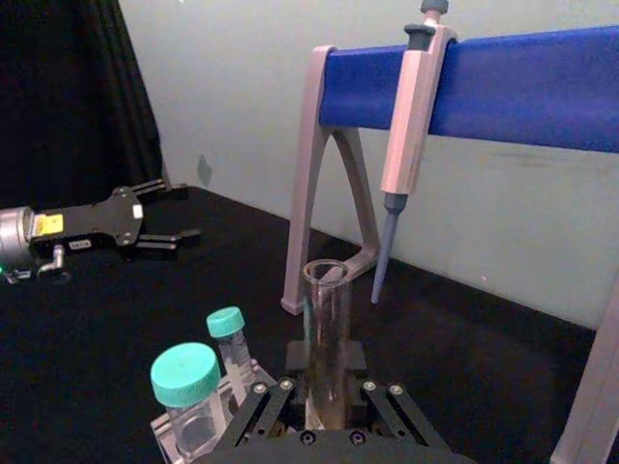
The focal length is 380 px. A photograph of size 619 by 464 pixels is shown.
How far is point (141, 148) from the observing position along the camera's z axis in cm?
94.2

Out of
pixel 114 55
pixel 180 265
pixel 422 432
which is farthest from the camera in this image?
pixel 114 55

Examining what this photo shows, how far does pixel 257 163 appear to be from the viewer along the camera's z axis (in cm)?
69.4

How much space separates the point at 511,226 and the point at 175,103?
2.372 ft

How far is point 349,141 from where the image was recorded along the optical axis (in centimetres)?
41.1

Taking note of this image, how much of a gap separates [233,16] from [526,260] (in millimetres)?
545

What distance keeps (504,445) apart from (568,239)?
0.667 feet

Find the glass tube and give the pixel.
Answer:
[327, 319]

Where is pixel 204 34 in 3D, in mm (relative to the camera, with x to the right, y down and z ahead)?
(-181, -350, 667)

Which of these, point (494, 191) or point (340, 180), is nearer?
point (494, 191)

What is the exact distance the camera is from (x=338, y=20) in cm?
46.2

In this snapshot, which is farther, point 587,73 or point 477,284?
point 477,284

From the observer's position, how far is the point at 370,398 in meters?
0.132

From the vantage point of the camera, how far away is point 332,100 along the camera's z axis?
0.359 m

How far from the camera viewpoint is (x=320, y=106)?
36.9 cm

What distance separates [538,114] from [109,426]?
0.389 metres

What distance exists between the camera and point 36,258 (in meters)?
0.349

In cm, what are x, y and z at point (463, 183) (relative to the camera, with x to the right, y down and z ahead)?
(17.2, -5.4, 41.8)
